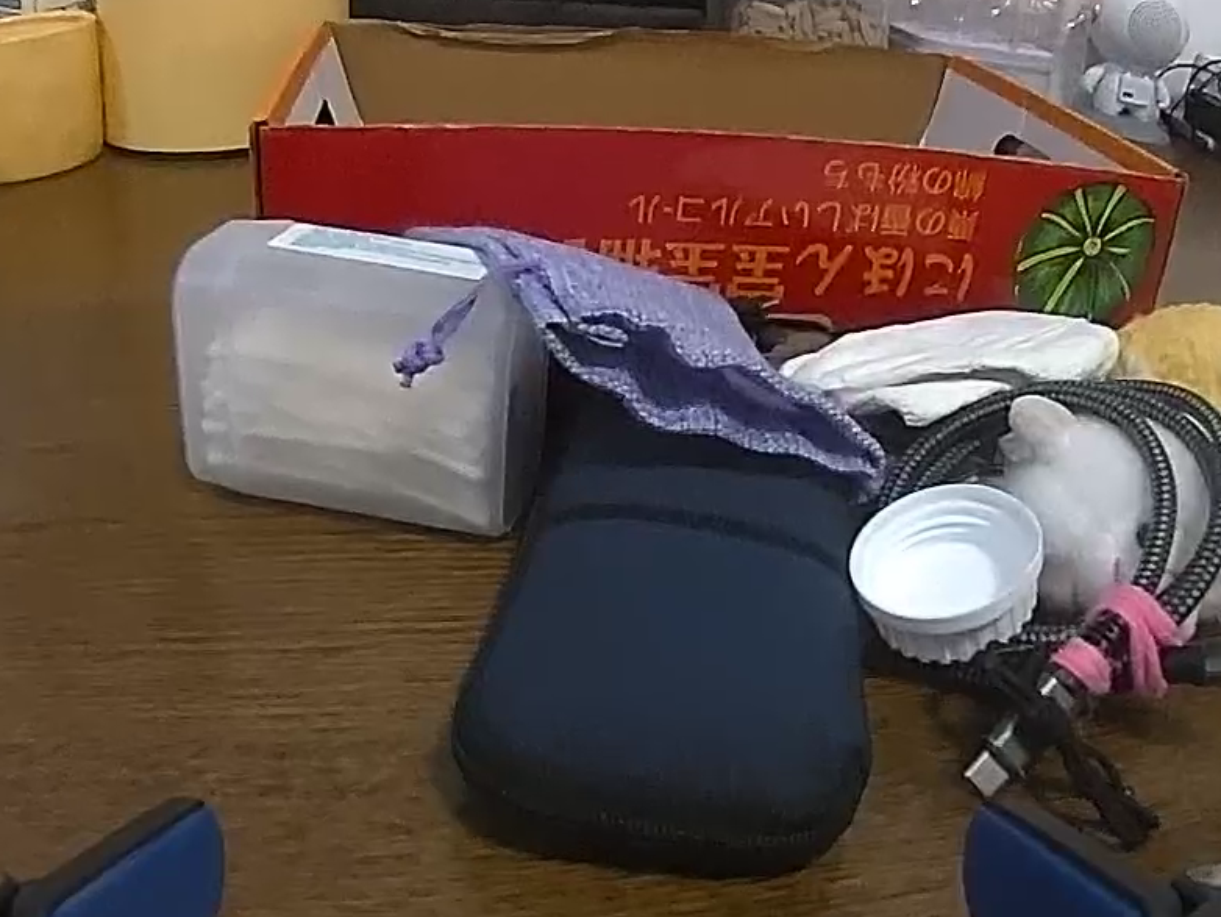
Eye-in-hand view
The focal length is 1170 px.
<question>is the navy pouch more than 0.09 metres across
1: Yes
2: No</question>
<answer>2</answer>
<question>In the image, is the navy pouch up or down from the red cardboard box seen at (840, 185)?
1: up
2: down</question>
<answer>2</answer>
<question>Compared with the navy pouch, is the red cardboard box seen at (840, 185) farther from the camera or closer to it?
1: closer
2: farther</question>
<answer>2</answer>
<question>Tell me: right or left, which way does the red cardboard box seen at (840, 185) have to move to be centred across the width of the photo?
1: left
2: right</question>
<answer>1</answer>
